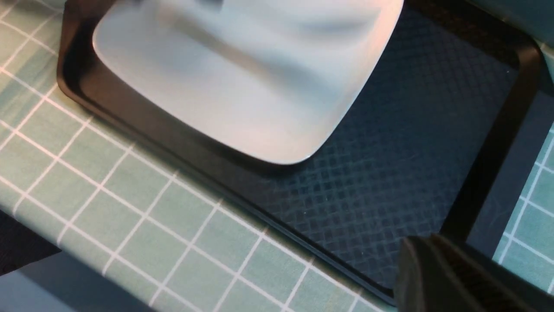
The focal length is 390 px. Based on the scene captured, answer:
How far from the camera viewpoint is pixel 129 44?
14.56 inches

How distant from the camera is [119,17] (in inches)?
14.79

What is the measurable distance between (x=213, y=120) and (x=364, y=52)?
15.7 cm

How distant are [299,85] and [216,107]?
0.263 ft

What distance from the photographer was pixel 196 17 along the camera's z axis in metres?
0.387

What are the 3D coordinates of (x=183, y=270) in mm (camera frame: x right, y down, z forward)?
(-84, 90, 329)

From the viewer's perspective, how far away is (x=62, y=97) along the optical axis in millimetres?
365

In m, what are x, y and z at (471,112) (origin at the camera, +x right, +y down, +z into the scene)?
(0.184, -0.050, 0.389)

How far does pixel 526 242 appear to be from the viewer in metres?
0.363

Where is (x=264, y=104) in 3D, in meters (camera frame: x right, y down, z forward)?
(-0.019, -0.055, 0.367)

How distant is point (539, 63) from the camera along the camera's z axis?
0.390 metres

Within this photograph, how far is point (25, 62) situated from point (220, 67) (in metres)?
0.184

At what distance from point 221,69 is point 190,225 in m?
0.149

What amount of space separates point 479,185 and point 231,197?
0.219 m

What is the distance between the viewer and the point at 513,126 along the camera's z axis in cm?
36.2

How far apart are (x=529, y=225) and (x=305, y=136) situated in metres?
0.225

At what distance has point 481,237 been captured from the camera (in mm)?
324

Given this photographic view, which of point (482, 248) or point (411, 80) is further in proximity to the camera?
point (411, 80)

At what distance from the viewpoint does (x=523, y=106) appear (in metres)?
0.369

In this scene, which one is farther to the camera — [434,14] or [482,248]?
[434,14]
